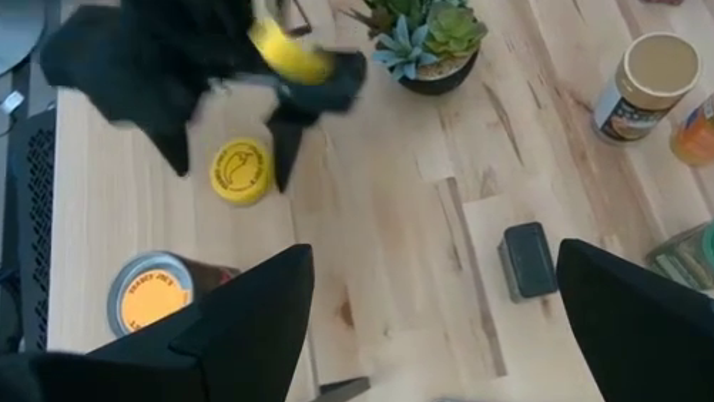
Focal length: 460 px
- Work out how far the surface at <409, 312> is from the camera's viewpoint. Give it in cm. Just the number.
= 44.6
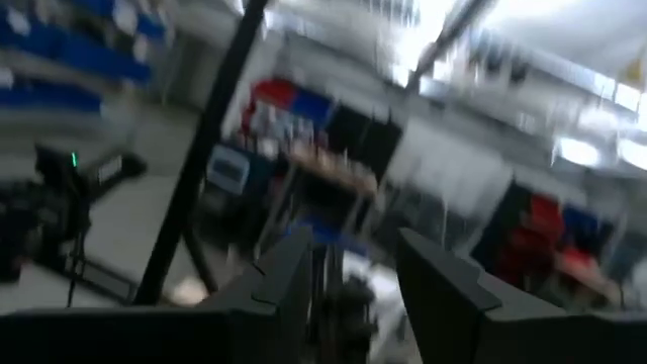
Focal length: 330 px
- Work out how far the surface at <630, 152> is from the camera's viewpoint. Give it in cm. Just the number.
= 327.4
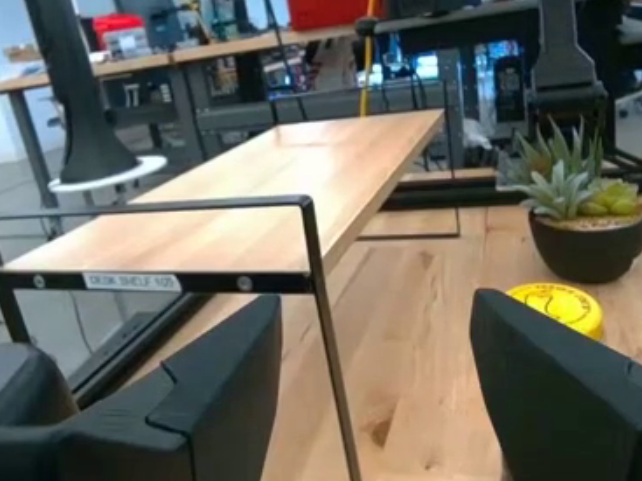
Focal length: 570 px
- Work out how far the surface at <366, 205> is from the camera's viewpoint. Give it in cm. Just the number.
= 33.0
